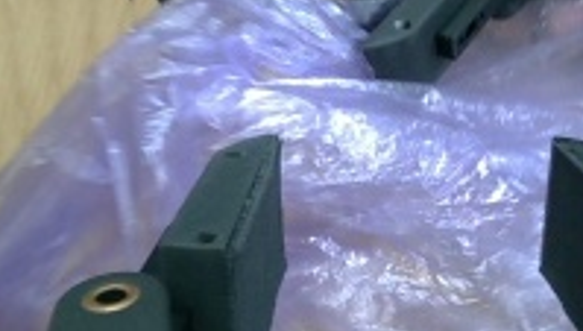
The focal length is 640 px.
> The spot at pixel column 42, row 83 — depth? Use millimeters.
approx. 220 millimeters
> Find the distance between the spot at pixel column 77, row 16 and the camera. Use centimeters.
approx. 21.3 centimeters
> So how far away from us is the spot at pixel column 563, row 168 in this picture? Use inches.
approx. 3.8 inches
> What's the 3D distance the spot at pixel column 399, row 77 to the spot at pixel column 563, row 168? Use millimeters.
approx. 79 millimeters
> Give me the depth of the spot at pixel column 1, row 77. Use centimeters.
approx. 21.2 centimeters
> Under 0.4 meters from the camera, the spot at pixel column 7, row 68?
yep
